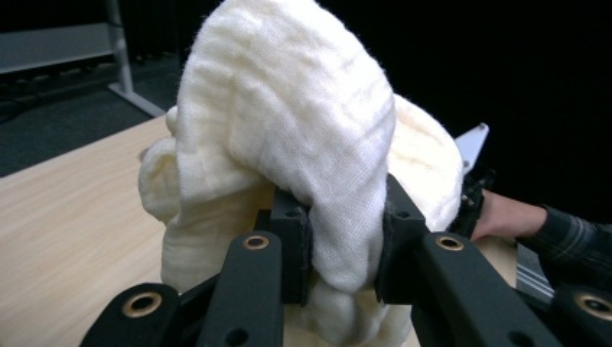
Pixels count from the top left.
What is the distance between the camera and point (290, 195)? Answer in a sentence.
I'd say 3.4 inches.

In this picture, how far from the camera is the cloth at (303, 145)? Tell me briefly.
Maybe 3.1 inches.

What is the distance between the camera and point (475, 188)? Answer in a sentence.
I'd estimate 14.6 inches.

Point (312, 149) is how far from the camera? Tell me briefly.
Around 3.1 inches.

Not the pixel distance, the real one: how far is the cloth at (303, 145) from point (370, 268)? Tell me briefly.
roughly 1.4 inches

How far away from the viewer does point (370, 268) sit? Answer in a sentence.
I'd estimate 3.2 inches.

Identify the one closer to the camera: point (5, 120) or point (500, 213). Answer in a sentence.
The closer one is point (500, 213).

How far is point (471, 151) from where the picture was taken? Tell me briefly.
Roughly 14.4 inches.

